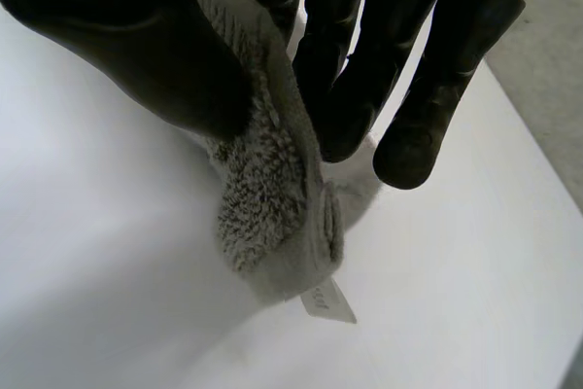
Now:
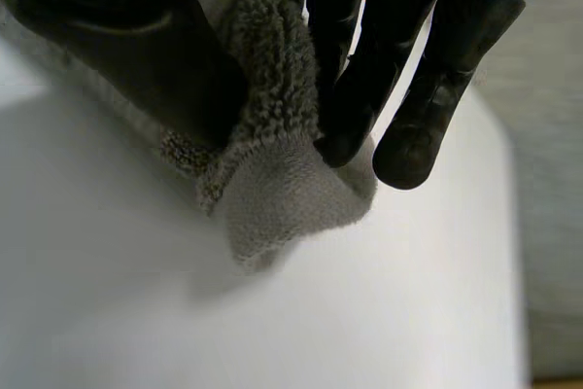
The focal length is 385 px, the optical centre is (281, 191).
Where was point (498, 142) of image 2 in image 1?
out of view
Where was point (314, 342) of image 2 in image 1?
[358, 367]
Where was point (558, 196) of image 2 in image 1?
out of view
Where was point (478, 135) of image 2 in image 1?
[562, 263]
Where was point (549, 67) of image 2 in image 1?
out of view
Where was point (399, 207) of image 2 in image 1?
[441, 309]
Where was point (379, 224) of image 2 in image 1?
[420, 316]
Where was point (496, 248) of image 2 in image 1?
[536, 361]
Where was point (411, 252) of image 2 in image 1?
[441, 340]
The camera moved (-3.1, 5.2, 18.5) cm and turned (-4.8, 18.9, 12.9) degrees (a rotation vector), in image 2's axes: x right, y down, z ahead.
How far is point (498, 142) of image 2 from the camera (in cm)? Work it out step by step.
Same point in image 1: out of view, so can't triangulate
Depth ~ 54.7 cm
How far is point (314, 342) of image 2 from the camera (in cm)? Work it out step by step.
Same point in image 1: (358, 367)
Lens distortion: small
With the camera's turn undone = (358, 367) rotated by (4.8, -18.9, -12.9) degrees = (262, 319)
Disparity in x = 262 - 314 = -52 px
Pixels from centre = 262 - 281 = -19 px
Depth = (focal length * move right - pixels from centre * move ahead) / disparity = (385 * (-3.1) - (-19) * 18.5) / (-52) = (-1193.5 - (-351.5)) / (-52) = -842 / (-52) = 16.2 cm
